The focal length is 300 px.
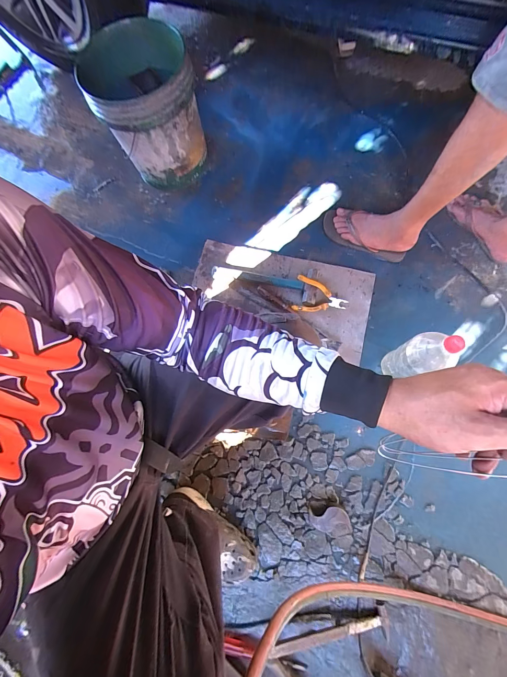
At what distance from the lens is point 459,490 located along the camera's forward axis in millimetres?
728

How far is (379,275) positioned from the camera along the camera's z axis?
911 mm

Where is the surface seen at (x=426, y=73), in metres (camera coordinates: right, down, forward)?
(0.665, -1.020, 1.147)

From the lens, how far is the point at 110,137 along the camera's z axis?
3.633 ft

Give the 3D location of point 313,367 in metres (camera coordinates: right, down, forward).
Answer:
(0.060, 0.028, 0.296)

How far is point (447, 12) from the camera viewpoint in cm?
73.6

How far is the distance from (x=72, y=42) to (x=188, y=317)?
1.389 m

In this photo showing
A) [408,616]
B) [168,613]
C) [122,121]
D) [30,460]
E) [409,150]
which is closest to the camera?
[30,460]

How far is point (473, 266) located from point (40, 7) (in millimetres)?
1670

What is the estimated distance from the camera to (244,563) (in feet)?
2.244

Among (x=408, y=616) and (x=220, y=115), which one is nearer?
(x=408, y=616)

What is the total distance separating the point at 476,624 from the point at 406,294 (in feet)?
2.608

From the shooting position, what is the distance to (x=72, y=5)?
94.2 centimetres

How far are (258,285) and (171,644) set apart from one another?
2.464ft

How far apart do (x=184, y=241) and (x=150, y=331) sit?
79.7cm

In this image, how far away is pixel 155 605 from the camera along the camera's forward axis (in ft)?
1.237

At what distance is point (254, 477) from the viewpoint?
0.774 meters

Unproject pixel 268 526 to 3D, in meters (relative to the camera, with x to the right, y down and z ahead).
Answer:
(0.037, 0.467, 0.740)

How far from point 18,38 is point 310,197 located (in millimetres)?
1332

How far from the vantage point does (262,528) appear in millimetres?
741

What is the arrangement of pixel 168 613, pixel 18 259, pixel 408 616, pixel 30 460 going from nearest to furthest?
pixel 18 259
pixel 30 460
pixel 168 613
pixel 408 616

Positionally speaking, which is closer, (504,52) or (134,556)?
(134,556)

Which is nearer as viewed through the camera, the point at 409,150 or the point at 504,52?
the point at 504,52
